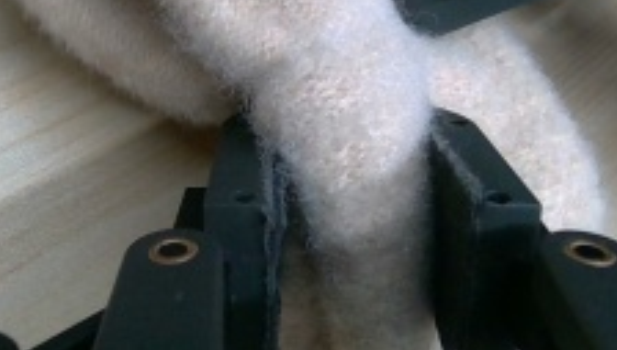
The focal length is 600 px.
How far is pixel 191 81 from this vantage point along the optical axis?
0.093 meters

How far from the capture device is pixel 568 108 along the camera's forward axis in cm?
17.0

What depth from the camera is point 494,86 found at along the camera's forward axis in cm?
14.7

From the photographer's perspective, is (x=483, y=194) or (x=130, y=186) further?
(x=130, y=186)

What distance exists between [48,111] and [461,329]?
0.078m

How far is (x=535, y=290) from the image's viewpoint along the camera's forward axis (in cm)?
7.2

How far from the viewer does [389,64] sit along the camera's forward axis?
0.085m

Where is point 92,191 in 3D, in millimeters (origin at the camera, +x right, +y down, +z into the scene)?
(-38, 3, 106)

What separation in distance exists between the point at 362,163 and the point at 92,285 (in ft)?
0.171

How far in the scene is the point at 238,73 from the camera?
0.083m

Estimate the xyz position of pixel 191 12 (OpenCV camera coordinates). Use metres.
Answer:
(-0.016, -0.022, 0.078)

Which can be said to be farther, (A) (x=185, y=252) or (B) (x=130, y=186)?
(B) (x=130, y=186)

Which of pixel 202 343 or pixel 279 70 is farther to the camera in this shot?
pixel 279 70

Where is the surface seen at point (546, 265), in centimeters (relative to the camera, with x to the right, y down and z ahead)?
(2.7, 1.0, 7.0)

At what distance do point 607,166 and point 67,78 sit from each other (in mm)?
144

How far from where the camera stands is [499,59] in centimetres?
15.3

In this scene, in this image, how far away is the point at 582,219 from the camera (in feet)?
0.499

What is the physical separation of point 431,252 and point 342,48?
0.033m

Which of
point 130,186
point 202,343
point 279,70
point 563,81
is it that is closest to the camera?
point 202,343

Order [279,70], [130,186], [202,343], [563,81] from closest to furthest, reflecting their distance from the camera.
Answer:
[202,343] < [279,70] < [130,186] < [563,81]

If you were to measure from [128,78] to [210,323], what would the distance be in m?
0.059

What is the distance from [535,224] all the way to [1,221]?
0.082 metres

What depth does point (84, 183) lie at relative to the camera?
0.105m
